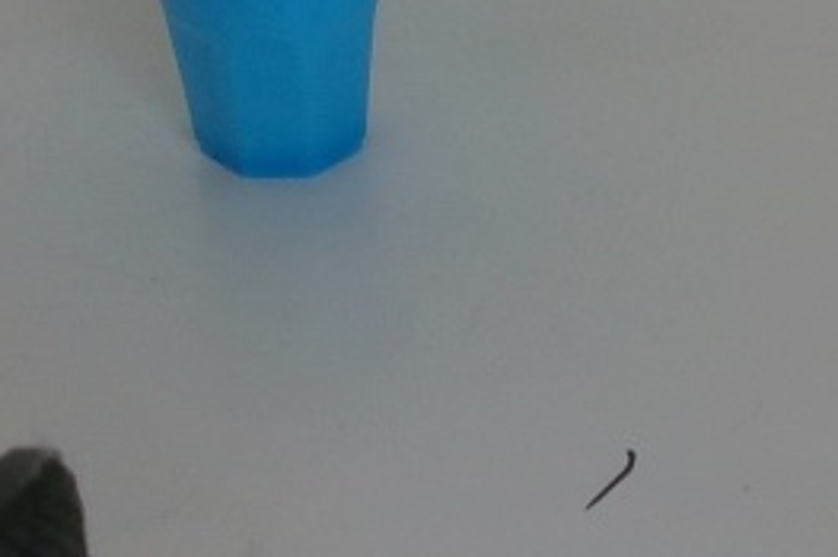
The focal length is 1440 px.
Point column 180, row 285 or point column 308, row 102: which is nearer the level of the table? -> point column 180, row 285
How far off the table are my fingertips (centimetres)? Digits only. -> 14.1
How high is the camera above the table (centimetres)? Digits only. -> 23.4
